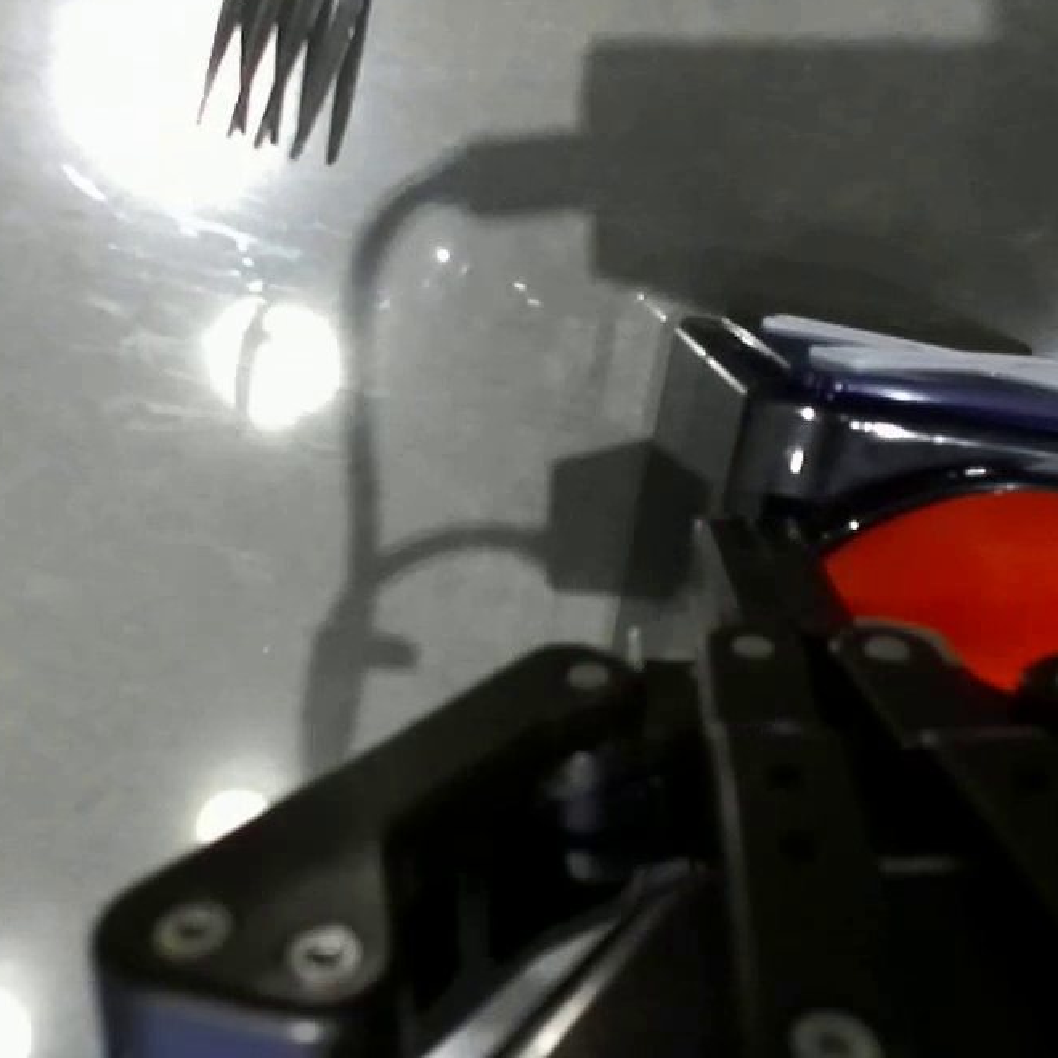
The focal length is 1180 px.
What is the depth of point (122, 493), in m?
0.256
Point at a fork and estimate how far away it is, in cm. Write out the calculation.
Location: (299, 23)
Edges: (222, 8), (365, 35)
Apparent size = √((365 − 222)² + (35 − 8)²) = 146 px
Physical size ≈ 2.8 cm
Depth = focal length × physical size ÷ apparent size = 1180 × 2.8 ÷ 146 = 22.6 cm
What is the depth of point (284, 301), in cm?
24.7
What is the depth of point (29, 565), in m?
0.259
